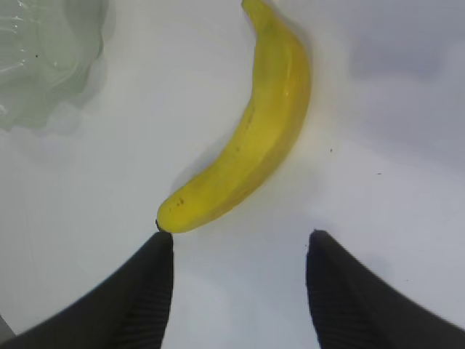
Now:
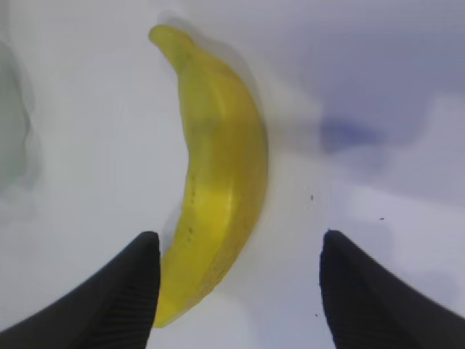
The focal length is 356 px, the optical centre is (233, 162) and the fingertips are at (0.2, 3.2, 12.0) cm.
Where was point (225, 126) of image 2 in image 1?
[287, 84]
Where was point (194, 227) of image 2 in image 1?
[241, 148]
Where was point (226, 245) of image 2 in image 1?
[260, 167]
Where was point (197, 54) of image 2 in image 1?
[277, 24]
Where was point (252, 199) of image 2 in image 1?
[288, 140]
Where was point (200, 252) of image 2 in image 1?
[240, 167]
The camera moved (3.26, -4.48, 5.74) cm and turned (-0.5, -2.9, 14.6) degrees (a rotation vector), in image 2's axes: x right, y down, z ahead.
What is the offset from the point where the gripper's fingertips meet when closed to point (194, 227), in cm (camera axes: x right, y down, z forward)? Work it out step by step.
In image 1: (241, 148)
Lens distortion: small
Corrected for the turn = (241, 148) rotated by (0.5, 2.9, -14.6) degrees = (255, 141)
Disparity in y = 141 - 227 = -86 px
Pixels from centre = 141 - 162 = -21 px
Depth = (focal length · move down - pixels from centre · move ahead) / disparity = (356 · (-4.48) - (-21) · 5.74) / (-86) = (-1594.88 - (-120.54)) / (-86) = -1474.34 / (-86) = 17.1 cm
Right of the camera = (x - centre x) · depth / focal length = (194 - 233) · 17.1 / 356 = -1.9 cm
Down from the camera = (y - centre y) · depth / focal length = (227 - 162) · 17.1 / 356 = 3.1 cm
Offset = (right, down, depth) - fingertips = (-1.9, 3.1, 17.1) - (0.2, 3.2, 12.0) = (-2.1, -0.1, 5.1) cm
Would the fingertips close on that exact spot? no
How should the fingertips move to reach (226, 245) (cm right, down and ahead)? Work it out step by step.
In image 1: (260, 167)
Lens distortion: small
Corrected for the turn = (260, 167) rotated by (0.5, 2.9, -14.6) degrees = (278, 155)
Disparity in y = 155 - 245 = -90 px
Pixels from centre = 155 - 162 = -7 px
Depth = (focal length · move down - pixels from centre · move ahead) / disparity = (356 · (-4.48) - (-7) · 5.74) / (-90) = (-1594.88 - (-40.18)) / (-90) = -1554.7 / (-90) = 17.3 cm
Right of the camera = (x - centre x) · depth / focal length = (226 - 233) · 17.3 / 356 = -0.3 cm
Down from the camera = (y - centre y) · depth / focal length = (245 - 162) · 17.3 / 356 = 4.0 cm
Offset = (right, down, depth) - fingertips = (-0.3, 4.0, 17.3) - (0.2, 3.2, 12.0) = (-0.5, 0.8, 5.3) cm
Would the fingertips close on that exact spot? no
